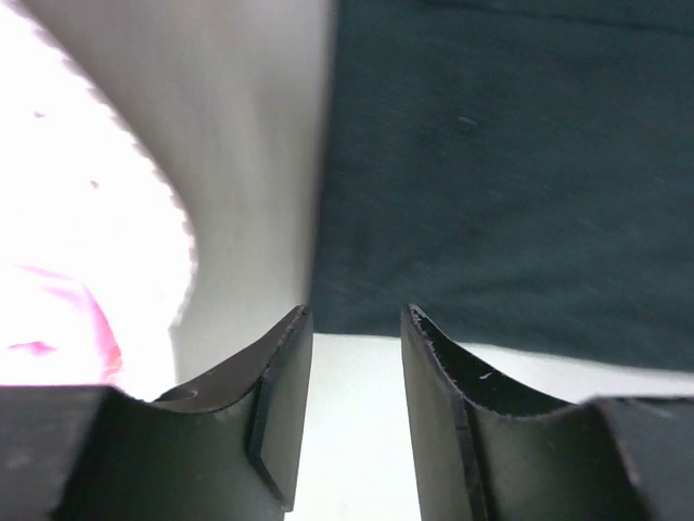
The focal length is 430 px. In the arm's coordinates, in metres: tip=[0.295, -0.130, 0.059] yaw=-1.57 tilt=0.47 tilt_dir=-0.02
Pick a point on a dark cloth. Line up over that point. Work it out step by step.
Dark cloth: at (510, 181)
Going straight down, the gripper lands at: (355, 267)
Error right in the picture ≈ 0.063 m
Error up in the picture ≈ 0.038 m
Picture right, in the arm's axes = (cos(yaw), sin(yaw)) = (cos(-1.57), sin(-1.57)) = (0.001, -1.000)
Picture up, in the arm's axes = (-sin(yaw), cos(yaw)) = (1.000, 0.001)
Move = error right × picture right + error up × picture up = 0.063 × (0.001, -1.000) + 0.038 × (1.000, 0.001) = (0.038, -0.063) m
Target = tip + move = (0.295, -0.130) + (0.038, -0.063) = (0.333, -0.193) m
Length of the move = √(0.038² + (-0.063)²) = 0.074 m
Lined up before the move (within 0.02 m)? 0.074 ≥ 0.02, so no
